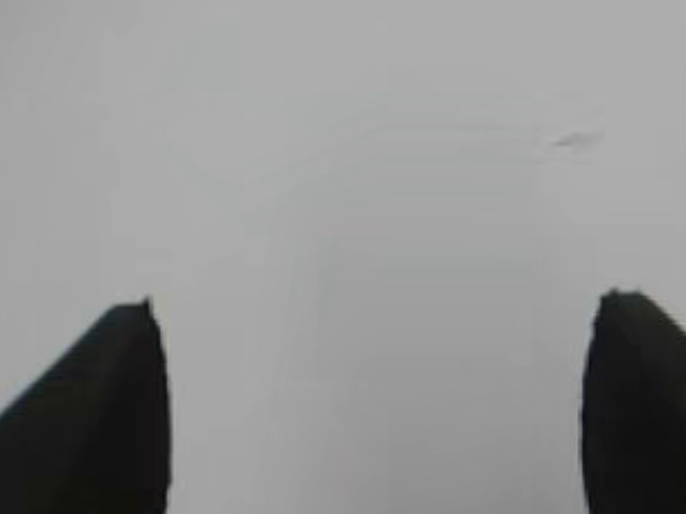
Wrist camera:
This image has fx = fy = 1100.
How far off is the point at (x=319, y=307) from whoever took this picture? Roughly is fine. About 0.36 m.
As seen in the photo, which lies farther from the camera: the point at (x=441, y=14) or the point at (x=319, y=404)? The point at (x=441, y=14).
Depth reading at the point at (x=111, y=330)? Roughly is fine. About 0.11 m.
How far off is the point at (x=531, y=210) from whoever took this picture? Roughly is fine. About 0.38 m.
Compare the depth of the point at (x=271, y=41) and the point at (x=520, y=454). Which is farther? The point at (x=271, y=41).
